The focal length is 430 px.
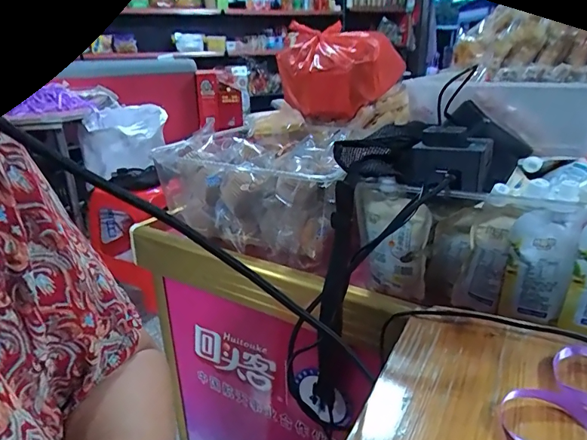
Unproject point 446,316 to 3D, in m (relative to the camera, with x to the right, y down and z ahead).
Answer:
(0.140, 0.089, 0.397)

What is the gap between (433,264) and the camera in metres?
0.516

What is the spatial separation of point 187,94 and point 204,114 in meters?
0.245

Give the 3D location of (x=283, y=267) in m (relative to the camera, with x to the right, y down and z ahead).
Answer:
(-0.013, 0.060, 0.553)

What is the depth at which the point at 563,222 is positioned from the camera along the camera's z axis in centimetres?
42.0

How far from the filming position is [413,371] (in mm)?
334

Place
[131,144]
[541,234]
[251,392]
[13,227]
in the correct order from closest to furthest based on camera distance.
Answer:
[13,227] < [541,234] < [251,392] < [131,144]

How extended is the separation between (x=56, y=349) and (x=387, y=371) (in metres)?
0.229

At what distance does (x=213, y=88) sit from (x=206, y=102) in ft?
0.295

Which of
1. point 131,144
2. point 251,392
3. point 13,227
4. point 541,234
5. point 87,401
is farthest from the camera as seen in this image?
point 131,144

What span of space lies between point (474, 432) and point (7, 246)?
289 mm

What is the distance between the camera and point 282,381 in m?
0.620

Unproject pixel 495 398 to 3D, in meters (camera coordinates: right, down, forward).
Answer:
(0.139, 0.124, 0.299)

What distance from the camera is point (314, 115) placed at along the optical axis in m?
0.835

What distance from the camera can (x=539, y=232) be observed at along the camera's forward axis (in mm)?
422

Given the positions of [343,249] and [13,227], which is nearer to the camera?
[13,227]

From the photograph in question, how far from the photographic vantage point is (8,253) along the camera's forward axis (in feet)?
0.682

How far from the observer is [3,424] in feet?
0.598

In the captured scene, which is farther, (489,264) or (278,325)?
(278,325)

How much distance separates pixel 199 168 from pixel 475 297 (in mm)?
394

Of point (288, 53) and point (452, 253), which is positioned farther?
point (288, 53)

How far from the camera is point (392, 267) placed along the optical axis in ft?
1.643

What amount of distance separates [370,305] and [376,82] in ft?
1.538
